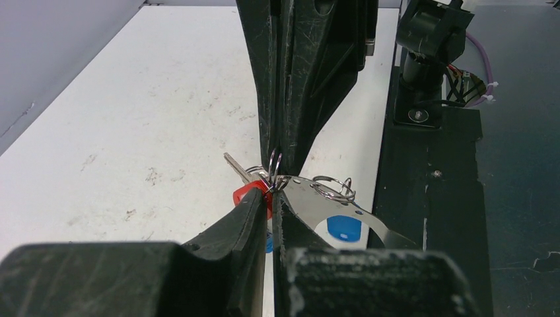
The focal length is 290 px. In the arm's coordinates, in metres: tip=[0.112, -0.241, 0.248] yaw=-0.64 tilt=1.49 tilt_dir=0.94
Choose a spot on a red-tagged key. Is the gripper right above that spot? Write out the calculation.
Red-tagged key: at (261, 187)
Spot straight below the gripper: (301, 288)
Error right in the image ≈ -0.002 m
Error up in the image ≈ 0.000 m
Image right, in the arm's axes = (cos(yaw), sin(yaw)) = (cos(-0.64), sin(-0.64)) = (0.802, -0.597)
Image up, in the arm's axes = (-sin(yaw), cos(yaw)) = (0.597, 0.802)
Move = error right · image right + error up · image up = -0.002 · (0.802, -0.597) + 0.000 · (0.597, 0.802) = (-0.002, 0.001) m
Goal = tip + move = (0.112, -0.241) + (-0.002, 0.001) = (0.110, -0.240) m
Length of the move = √((-0.002)² + 0.001²) = 0.002 m
Lined up (within 0.02 m)? 0.002 < 0.02, so yes
